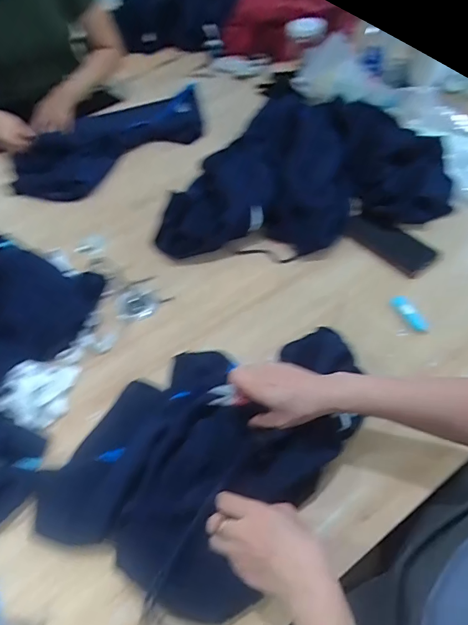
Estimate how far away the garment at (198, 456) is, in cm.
52.6
